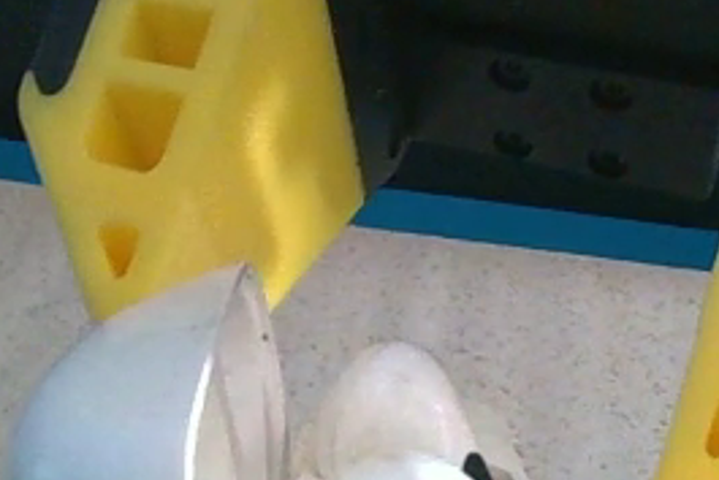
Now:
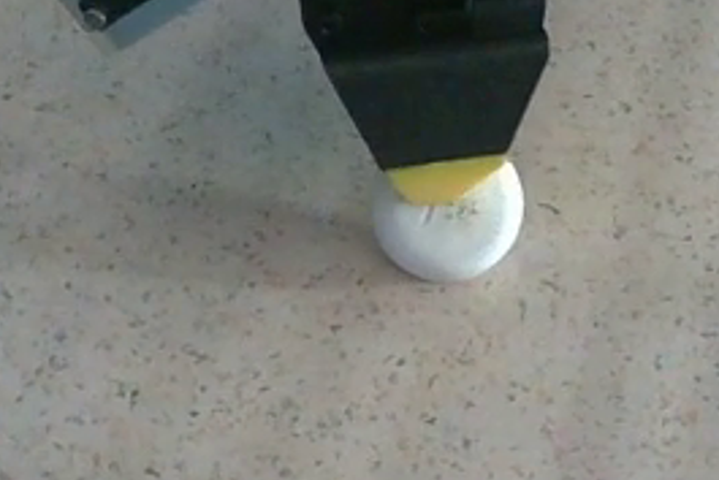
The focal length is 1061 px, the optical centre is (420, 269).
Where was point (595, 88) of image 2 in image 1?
[317, 378]
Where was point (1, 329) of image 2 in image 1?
out of view
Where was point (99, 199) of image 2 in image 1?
out of view
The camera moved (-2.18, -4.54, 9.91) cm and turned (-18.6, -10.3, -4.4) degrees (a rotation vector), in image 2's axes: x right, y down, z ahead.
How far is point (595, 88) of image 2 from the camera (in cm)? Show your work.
Match in image 1: (317, 378)
Lens distortion: small
With the camera's turn undone = (317, 378) rotated by (18.6, 10.3, 4.4) degrees = (515, 28)
Parallax in x = 515 − 595 = -80 px
Pixels from centre = 515 − 420 = 95 px
Depth = (focal length × move right − pixels from centre × move ahead) / parallax = (1061 × (-2.18) − 95 × 9.91) / (-80) = (-2312.98 − 941.45) / (-80) = -3254.43 / (-80) = 40.7 cm
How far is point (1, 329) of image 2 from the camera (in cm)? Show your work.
Match in image 1: out of view, so can't triangulate
Depth by eye ≈ 33.8 cm
